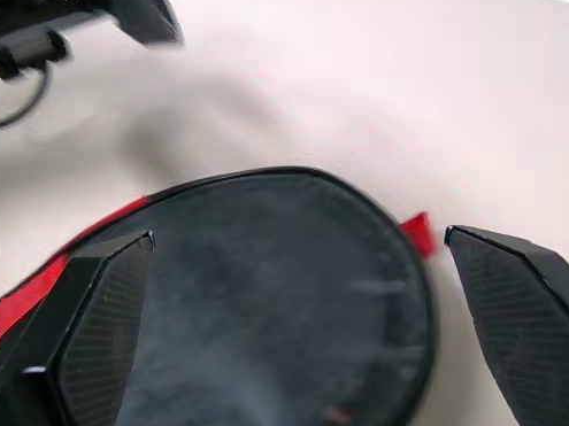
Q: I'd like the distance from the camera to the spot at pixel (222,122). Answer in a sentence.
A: The depth of the spot at pixel (222,122) is 33.2 cm.
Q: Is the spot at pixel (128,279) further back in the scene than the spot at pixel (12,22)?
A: no
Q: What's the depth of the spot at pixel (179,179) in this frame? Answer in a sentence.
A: The distance from the camera to the spot at pixel (179,179) is 28.9 cm.
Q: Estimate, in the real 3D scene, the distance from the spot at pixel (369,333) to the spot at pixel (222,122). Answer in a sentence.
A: The actual distance between the spot at pixel (369,333) and the spot at pixel (222,122) is close to 21.2 cm.
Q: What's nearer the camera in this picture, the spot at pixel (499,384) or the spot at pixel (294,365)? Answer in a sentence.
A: Between the spot at pixel (499,384) and the spot at pixel (294,365), the one closer to the camera is the spot at pixel (499,384).
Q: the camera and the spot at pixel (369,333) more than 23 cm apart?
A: no
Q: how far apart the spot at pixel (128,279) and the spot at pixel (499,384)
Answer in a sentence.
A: The direct distance between the spot at pixel (128,279) and the spot at pixel (499,384) works out to 7.3 cm.
